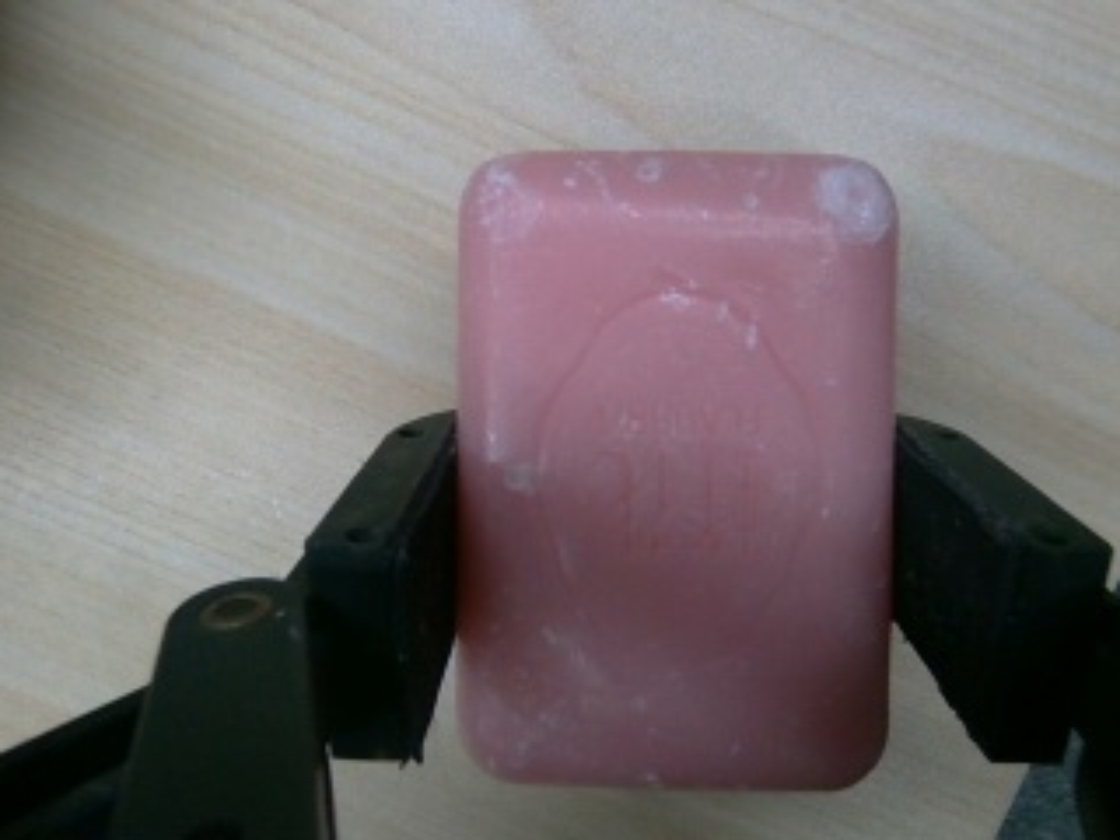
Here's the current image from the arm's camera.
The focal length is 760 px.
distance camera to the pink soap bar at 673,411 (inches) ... 2.9
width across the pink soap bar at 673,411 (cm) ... 4.5
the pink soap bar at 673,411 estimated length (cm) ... 6.5
